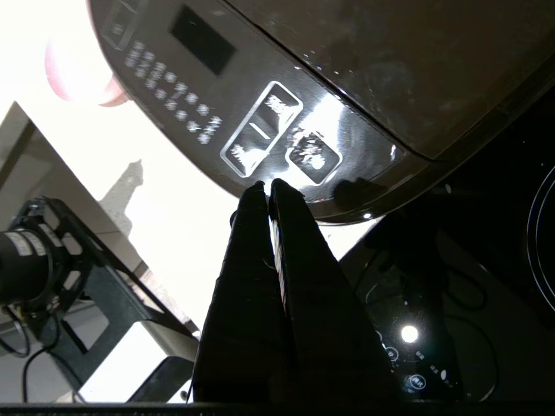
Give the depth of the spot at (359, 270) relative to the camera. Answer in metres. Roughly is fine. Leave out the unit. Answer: 0.33
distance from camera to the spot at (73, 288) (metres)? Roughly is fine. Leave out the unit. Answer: 0.43
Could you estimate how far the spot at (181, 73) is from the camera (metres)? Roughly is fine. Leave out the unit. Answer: 0.20
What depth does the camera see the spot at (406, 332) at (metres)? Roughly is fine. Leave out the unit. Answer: 0.31
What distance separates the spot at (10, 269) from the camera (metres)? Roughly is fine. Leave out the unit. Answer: 0.38
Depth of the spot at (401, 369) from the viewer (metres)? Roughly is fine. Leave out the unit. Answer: 0.31
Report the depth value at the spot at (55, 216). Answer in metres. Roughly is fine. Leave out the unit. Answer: 0.45
